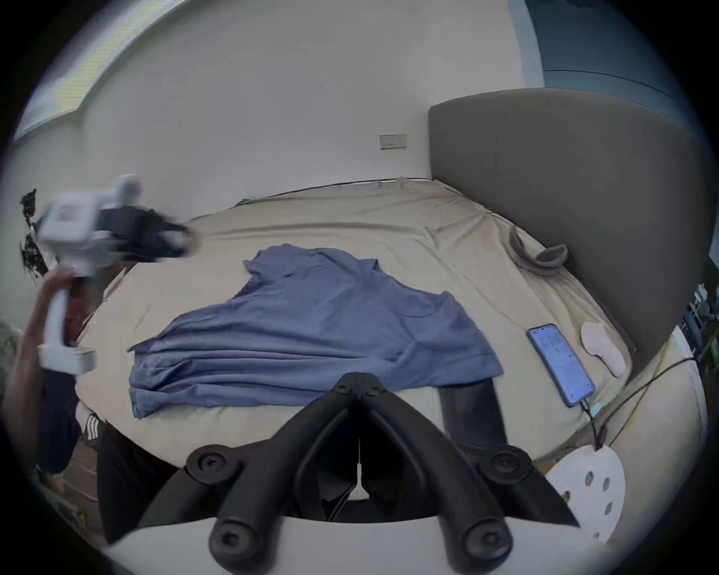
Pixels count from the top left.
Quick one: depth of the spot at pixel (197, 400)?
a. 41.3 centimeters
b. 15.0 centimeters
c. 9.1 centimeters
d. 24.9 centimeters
d
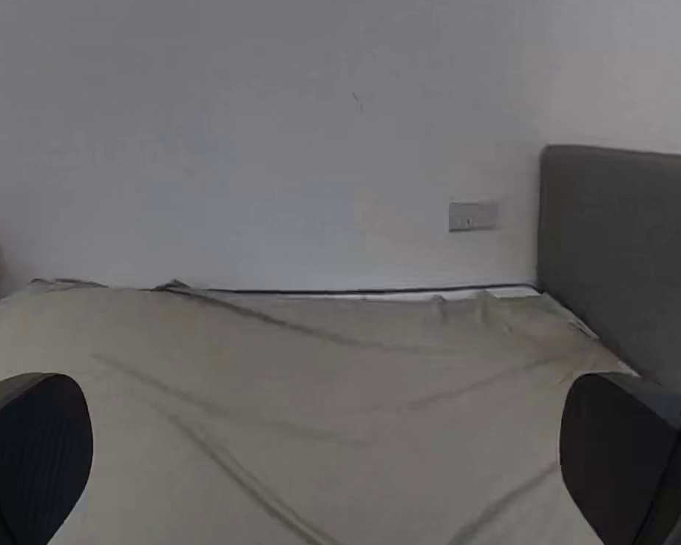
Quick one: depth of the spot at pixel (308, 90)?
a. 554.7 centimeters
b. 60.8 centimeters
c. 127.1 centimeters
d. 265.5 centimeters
c
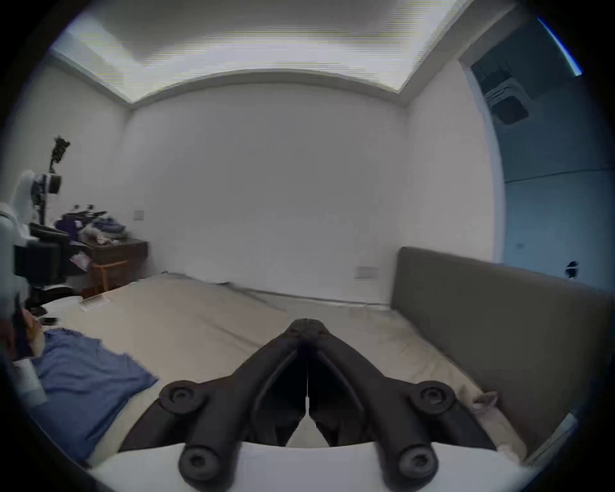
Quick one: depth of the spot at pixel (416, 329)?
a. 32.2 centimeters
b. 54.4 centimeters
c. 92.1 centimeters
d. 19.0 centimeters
c
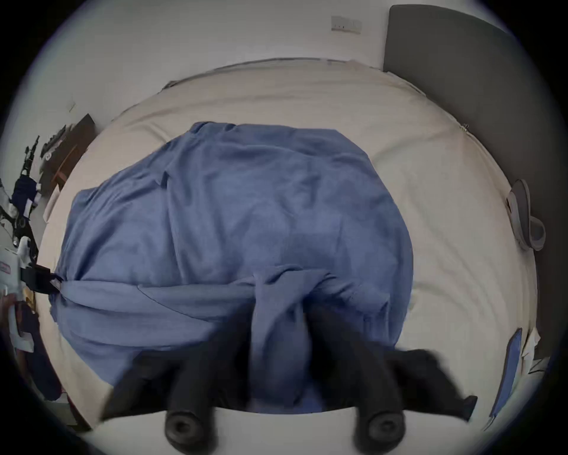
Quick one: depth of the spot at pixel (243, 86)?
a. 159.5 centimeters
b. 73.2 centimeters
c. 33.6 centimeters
c
